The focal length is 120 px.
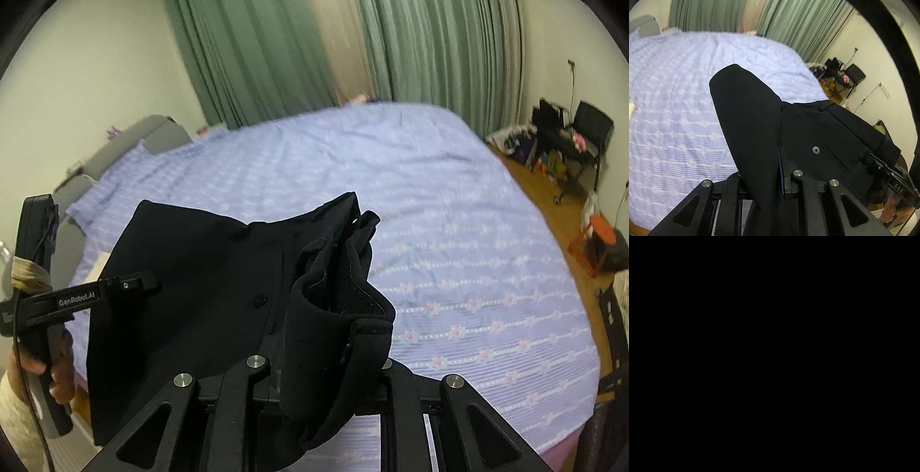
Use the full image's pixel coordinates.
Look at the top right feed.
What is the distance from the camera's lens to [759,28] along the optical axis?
5.268ft

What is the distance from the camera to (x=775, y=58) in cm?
93.4

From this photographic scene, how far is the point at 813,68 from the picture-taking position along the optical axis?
2201 mm

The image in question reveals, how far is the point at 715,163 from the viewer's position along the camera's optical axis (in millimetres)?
325

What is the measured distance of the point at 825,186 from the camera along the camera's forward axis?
0.070 m

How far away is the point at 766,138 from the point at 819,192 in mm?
71

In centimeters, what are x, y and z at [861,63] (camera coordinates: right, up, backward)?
(174.5, 109.2, -169.4)

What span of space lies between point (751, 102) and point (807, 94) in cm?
69.0

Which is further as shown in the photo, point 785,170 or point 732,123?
point 732,123

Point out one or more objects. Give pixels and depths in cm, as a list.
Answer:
- black pants (748,112): 12.6 cm

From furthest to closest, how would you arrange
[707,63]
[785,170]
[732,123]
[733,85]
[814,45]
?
[814,45] → [707,63] → [733,85] → [732,123] → [785,170]

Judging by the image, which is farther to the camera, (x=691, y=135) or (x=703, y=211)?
(x=691, y=135)

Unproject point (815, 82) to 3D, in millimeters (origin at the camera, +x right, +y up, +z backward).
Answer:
(362, 311, -969)

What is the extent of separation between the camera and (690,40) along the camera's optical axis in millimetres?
702

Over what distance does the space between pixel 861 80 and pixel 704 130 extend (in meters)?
2.498

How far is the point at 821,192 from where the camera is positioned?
6.5cm

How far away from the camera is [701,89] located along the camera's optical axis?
17.79 inches

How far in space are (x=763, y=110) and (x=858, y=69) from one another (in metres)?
2.514
